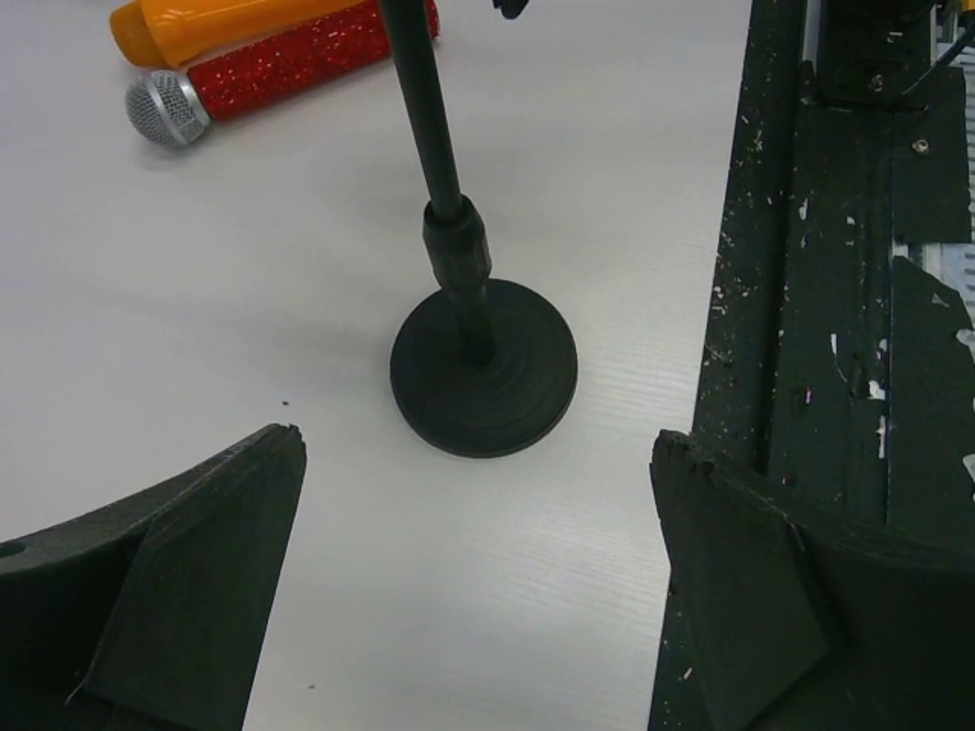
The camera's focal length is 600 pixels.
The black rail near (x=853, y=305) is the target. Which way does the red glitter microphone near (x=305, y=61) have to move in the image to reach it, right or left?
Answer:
right
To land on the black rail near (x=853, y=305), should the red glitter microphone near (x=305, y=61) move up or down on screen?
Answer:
down
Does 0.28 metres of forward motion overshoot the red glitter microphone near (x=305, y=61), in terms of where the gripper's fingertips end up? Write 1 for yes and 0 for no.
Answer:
0
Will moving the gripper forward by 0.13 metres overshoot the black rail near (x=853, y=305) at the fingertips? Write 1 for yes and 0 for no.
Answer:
0
